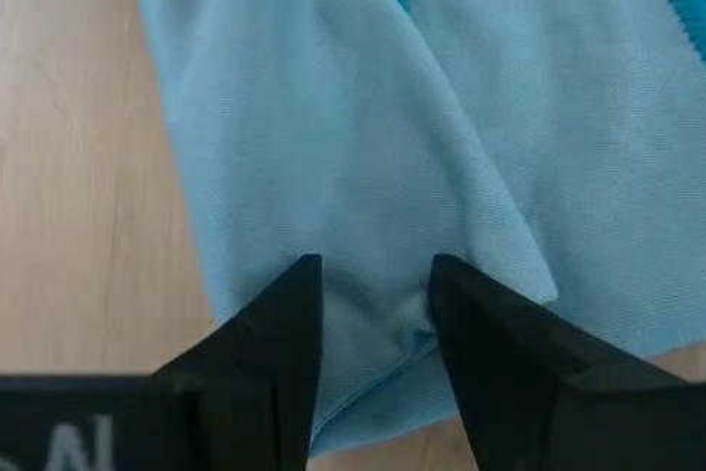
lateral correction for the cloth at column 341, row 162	left: 0.007 m
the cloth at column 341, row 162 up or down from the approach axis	up
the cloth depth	0.118 m
